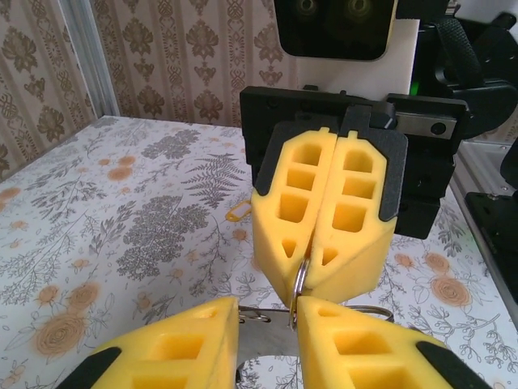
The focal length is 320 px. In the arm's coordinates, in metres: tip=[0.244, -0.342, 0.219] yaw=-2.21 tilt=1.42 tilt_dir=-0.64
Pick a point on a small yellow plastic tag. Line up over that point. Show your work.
Small yellow plastic tag: pixel (235, 213)
Going straight down, the gripper lands: below the image
Error right in the image ≈ -0.044 m
Error up in the image ≈ 0.292 m
Image right, in the arm's axes = (cos(yaw), sin(yaw)) = (cos(-2.21), sin(-2.21)) = (-0.597, -0.803)
Image up, in the arm's axes = (-sin(yaw), cos(yaw)) = (0.803, -0.597)
Move = error right × image right + error up × image up = -0.044 × (-0.597, -0.803) + 0.292 × (0.803, -0.597) = (0.261, -0.139) m
New position = tip + move = (0.244, -0.342) + (0.261, -0.139) = (0.505, -0.481) m
Distance to move = √(0.261² + (-0.139)²) = 0.296 m
Lined up before the move (within 0.02 m)? 0.296 ≥ 0.02, so no
